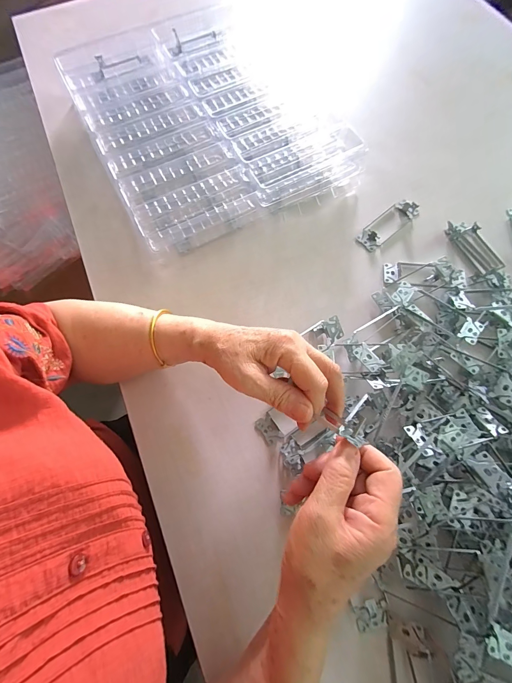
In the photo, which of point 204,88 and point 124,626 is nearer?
point 124,626

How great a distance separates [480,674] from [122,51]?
90.6cm

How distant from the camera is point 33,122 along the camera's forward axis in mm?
651

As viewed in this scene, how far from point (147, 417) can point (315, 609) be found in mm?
251

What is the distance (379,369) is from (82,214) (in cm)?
49.7

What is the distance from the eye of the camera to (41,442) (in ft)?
0.787

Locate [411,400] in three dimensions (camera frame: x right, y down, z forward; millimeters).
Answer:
(175, 67, 345)

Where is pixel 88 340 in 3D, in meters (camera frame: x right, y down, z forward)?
(-0.188, -0.001, 0.342)

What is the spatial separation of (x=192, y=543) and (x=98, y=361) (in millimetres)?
224

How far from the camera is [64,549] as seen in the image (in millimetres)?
212

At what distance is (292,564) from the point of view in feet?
0.728

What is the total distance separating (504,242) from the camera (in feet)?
1.424

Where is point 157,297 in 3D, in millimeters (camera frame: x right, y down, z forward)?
(-137, -62, 428)

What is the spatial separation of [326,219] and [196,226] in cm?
19.2

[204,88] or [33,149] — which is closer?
[204,88]

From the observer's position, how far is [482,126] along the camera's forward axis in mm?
504

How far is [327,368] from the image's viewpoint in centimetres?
28.2

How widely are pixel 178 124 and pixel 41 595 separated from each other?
58.9 cm

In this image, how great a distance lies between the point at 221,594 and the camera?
12.27 inches

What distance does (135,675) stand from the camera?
7.84 inches

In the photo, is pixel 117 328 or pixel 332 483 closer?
pixel 332 483

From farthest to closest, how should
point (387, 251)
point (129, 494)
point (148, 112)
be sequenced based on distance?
1. point (148, 112)
2. point (387, 251)
3. point (129, 494)

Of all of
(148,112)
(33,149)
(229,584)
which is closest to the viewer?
(229,584)
